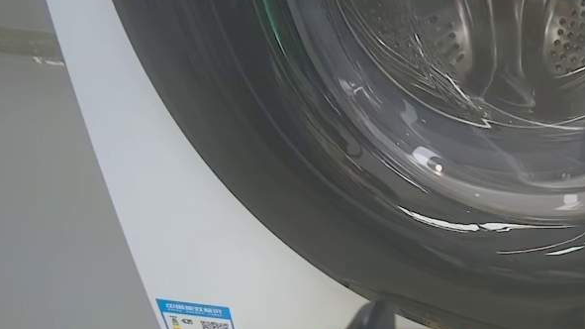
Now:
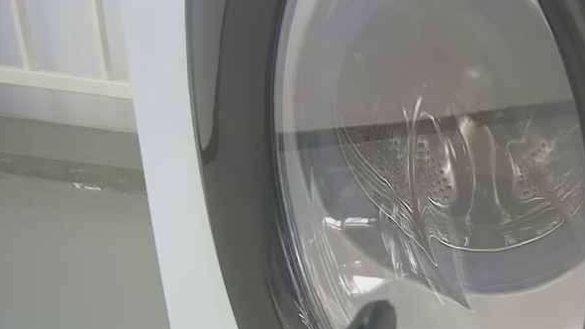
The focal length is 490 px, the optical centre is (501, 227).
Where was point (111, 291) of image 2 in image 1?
[77, 179]
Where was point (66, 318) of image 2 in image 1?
[26, 209]
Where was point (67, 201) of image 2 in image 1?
[26, 77]
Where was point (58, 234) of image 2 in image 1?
[16, 114]
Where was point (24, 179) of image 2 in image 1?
out of view
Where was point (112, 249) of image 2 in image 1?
[77, 131]
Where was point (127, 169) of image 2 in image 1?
hidden
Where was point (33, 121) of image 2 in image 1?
out of view
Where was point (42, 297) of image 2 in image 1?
out of view
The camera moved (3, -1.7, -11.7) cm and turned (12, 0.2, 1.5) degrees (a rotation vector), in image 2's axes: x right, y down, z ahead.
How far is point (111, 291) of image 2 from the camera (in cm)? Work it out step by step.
Match in image 1: (77, 179)
Lens distortion: too large to triangulate
Depth ≈ 87.2 cm
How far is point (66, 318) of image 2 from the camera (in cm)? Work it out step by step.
Match in image 1: (26, 209)
Lens distortion: too large to triangulate
Depth ≈ 79.2 cm
